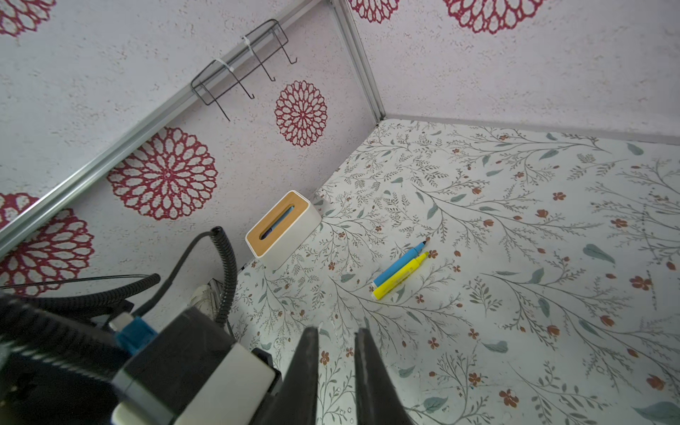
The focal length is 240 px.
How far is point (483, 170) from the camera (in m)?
0.479
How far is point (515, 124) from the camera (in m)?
0.534
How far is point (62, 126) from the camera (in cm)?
43.4
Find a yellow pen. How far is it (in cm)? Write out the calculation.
Location: (412, 266)
Endpoints: (373, 297), (427, 253)
Size in the image = √((427 − 373)² + (297 − 253)²) = 70 px
Actual size ≈ 11.9 cm
Depth = focal length × actual size / size in the image = 240 × 11.9 / 70 = 40.8 cm
